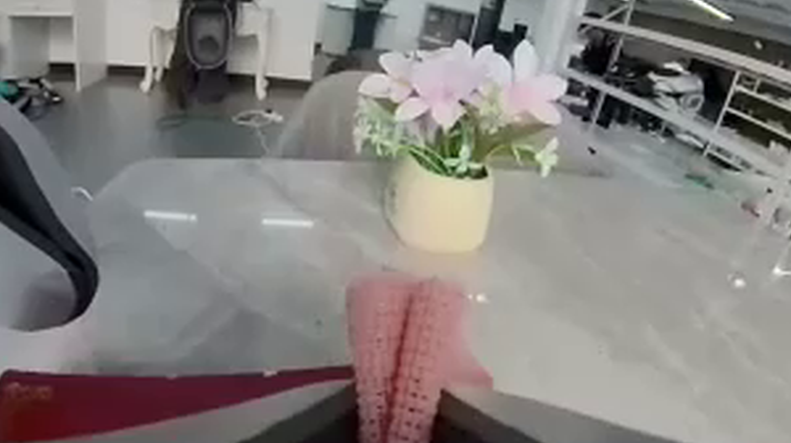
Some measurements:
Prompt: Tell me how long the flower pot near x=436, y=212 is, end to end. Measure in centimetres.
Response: 10.4

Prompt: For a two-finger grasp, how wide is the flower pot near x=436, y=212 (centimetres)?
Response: 7.0

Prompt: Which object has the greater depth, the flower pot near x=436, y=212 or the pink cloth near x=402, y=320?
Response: flower pot

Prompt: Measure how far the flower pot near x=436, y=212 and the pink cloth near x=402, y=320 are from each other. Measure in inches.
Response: 10.9

